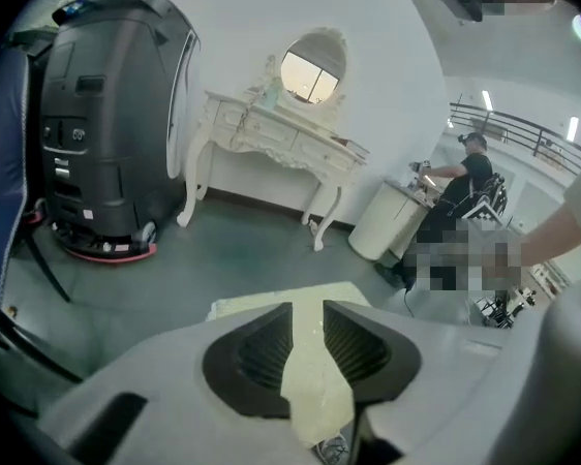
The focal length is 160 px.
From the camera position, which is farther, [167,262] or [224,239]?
[224,239]

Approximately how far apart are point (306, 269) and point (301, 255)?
5.04 inches

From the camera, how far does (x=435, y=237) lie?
3.007ft

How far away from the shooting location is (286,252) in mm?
1075

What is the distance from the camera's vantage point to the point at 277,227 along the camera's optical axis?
4.201 ft

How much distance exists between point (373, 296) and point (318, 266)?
484 mm

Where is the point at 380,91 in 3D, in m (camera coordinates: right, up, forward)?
(0.751, 1.214, 0.908)

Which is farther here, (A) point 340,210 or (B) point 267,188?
(A) point 340,210

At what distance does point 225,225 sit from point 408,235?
1.907m

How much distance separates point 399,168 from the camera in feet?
4.664

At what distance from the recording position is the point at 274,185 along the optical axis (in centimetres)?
129.7

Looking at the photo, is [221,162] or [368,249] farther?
[368,249]

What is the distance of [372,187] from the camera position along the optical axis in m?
1.506

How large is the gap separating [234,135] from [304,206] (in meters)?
0.961

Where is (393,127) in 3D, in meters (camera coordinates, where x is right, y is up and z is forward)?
(0.973, 1.013, 1.127)

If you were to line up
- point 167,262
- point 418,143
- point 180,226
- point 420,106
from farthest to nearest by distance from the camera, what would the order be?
1. point 418,143
2. point 420,106
3. point 180,226
4. point 167,262

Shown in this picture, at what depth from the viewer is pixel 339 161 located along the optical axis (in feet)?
2.724

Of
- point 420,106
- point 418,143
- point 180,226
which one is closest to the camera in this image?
point 180,226

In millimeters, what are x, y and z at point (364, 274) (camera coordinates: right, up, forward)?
(625, -364, 1219)

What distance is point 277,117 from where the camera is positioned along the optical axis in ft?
2.097

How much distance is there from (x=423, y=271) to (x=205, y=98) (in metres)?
2.057

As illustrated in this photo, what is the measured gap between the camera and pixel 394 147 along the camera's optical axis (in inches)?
49.55

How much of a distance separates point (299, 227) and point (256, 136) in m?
0.893
